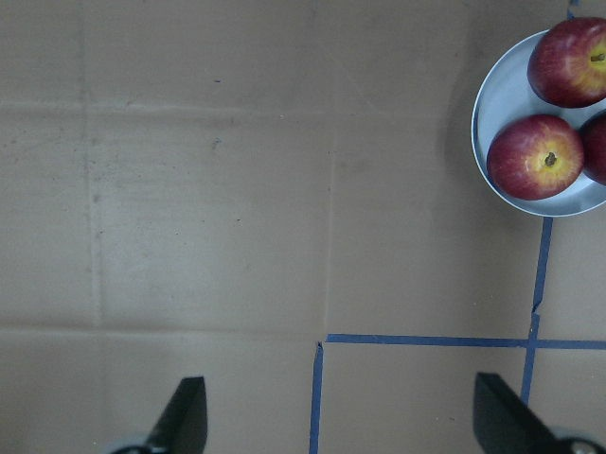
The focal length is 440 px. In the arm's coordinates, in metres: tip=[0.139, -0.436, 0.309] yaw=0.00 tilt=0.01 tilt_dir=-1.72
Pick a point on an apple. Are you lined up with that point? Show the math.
Apple: pixel (566, 63)
Spot straight below the gripper: (317, 251)
Offset right in the picture: about 0.215 m
Offset up in the picture: about 0.173 m
Picture right, in the arm's axes = (cos(yaw), sin(yaw)) = (cos(0.00), sin(0.00)) = (1.000, 0.000)
Picture up, in the arm's axes = (-sin(yaw), cos(yaw)) = (0.000, 1.000)
Move = offset right * picture right + offset up * picture up = 0.215 * (1.000, 0.000) + 0.173 * (0.000, 1.000) = (0.215, 0.173) m
Target = tip + move = (0.139, -0.436) + (0.215, 0.173) = (0.354, -0.263) m
Length of the move = sqrt(0.215^2 + 0.173^2) = 0.276 m
Lined up (within 0.02 m)? 0.276 >= 0.02, so no
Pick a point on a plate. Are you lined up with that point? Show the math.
Plate: pixel (506, 98)
Spot straight below the gripper: (317, 251)
Offset right in the picture: about 0.193 m
Offset up in the picture: about 0.156 m
Picture right, in the arm's axes = (cos(yaw), sin(yaw)) = (cos(0.00), sin(0.00)) = (1.000, 0.000)
Picture up, in the arm's axes = (-sin(yaw), cos(yaw)) = (0.000, 1.000)
Move = offset right * picture right + offset up * picture up = 0.193 * (1.000, 0.000) + 0.156 * (0.000, 1.000) = (0.193, 0.156) m
Target = tip + move = (0.139, -0.436) + (0.193, 0.156) = (0.332, -0.280) m
Length of the move = sqrt(0.193^2 + 0.156^2) = 0.248 m
Lined up (within 0.02 m)? 0.248 >= 0.02, so no
